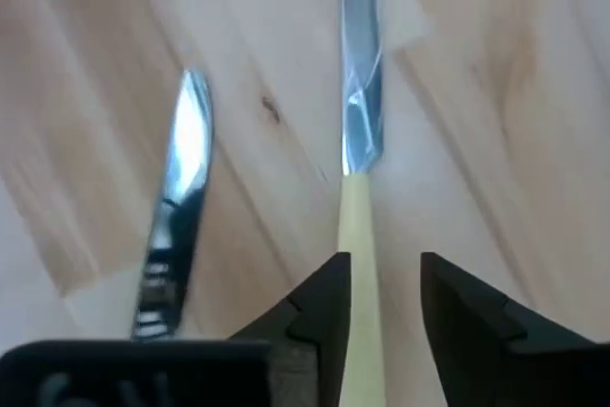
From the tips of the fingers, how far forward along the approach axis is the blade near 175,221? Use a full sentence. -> The blade near 175,221 lies ahead of the gripper tips, along the gripper axis, by 3.4 centimetres.
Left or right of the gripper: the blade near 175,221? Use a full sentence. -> The side of the gripper that the blade near 175,221 is on is the left.
